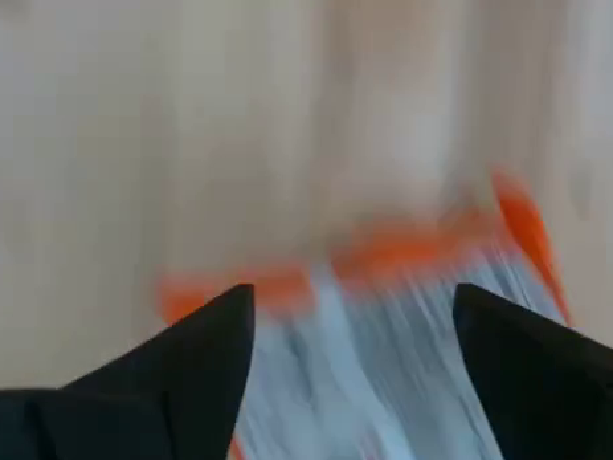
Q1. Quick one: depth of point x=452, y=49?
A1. 0.141 m

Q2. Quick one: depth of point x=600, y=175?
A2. 0.148 m

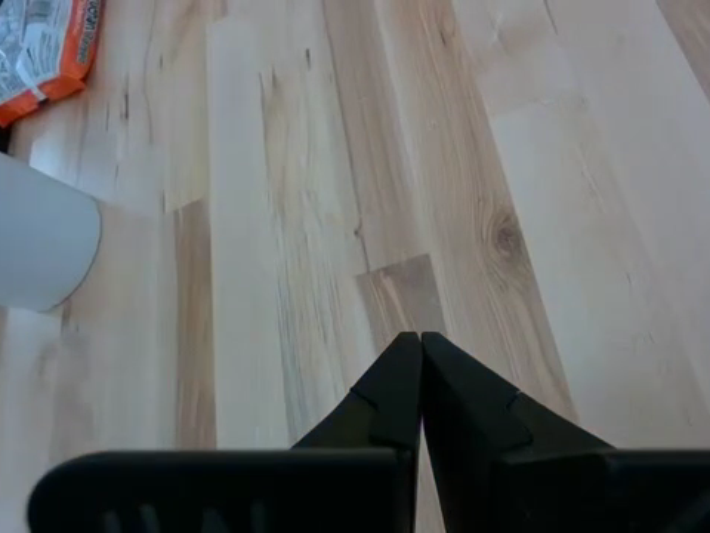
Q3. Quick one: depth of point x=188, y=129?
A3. 0.350 m

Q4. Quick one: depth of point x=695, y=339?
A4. 0.183 m

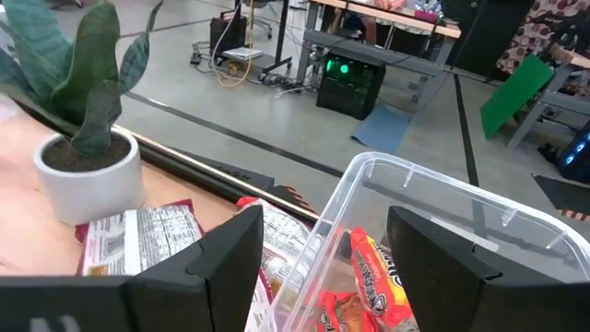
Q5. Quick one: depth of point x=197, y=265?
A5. 0.064 m

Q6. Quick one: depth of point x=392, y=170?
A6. 0.271 m

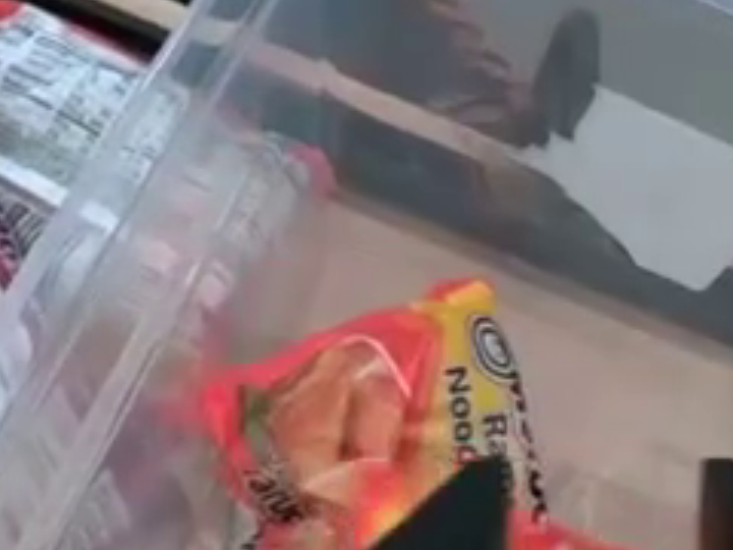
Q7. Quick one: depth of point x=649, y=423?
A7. 0.316 m

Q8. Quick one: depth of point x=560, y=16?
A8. 0.246 m

